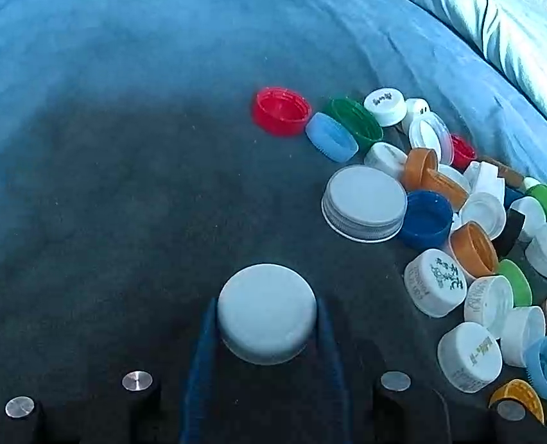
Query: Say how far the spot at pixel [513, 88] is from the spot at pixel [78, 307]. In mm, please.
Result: Straight-line distance, the spot at pixel [513, 88] to the spot at pixel [78, 307]: 686 mm.
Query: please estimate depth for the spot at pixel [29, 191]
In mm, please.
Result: The camera is separated from the spot at pixel [29, 191] by 134 mm.
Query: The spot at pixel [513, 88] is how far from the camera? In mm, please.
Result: The camera depth at the spot at pixel [513, 88] is 548 mm.
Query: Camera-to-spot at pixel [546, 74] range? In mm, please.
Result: The camera is separated from the spot at pixel [546, 74] by 524 mm.
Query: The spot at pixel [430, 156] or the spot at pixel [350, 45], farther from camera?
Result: Depth comparison of the spot at pixel [430, 156] and the spot at pixel [350, 45]: the farther is the spot at pixel [350, 45].
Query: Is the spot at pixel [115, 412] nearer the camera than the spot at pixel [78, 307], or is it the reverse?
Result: Comparing the spot at pixel [115, 412] with the spot at pixel [78, 307], the nearer to the camera is the spot at pixel [115, 412].
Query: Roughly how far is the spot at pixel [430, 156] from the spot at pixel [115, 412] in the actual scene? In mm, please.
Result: The 3D distance between the spot at pixel [430, 156] and the spot at pixel [115, 412] comes to 205 mm.
